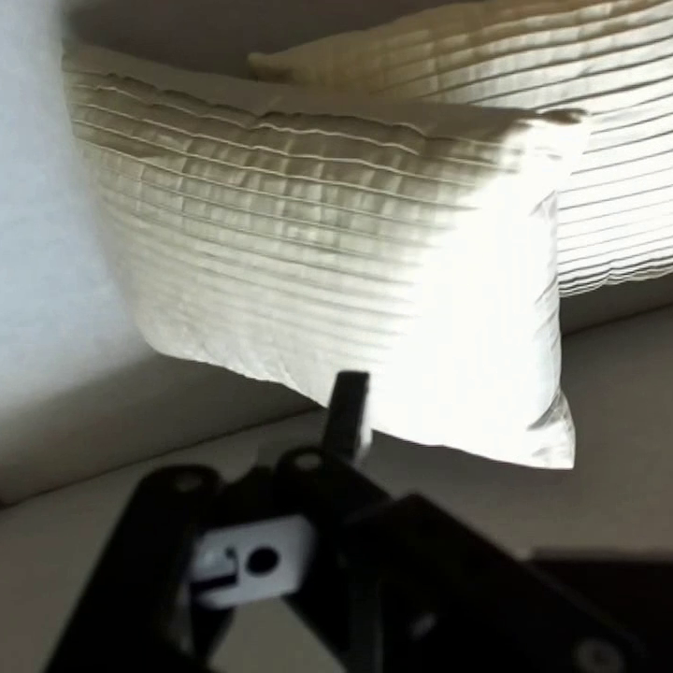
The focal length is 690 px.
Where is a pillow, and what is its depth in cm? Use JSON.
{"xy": [330, 225], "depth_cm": 41.1}
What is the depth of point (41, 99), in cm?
59.5
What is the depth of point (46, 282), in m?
0.655
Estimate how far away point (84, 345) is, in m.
0.683
